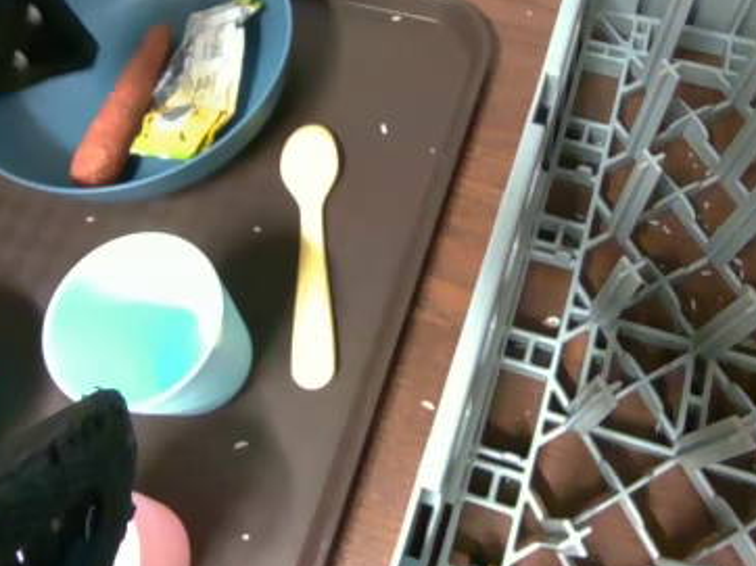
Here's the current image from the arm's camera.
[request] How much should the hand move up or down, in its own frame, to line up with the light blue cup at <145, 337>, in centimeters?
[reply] 12.5 down
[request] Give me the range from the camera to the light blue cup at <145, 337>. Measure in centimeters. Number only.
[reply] 32.5
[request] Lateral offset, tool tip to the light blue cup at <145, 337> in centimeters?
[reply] 14.5 to the left
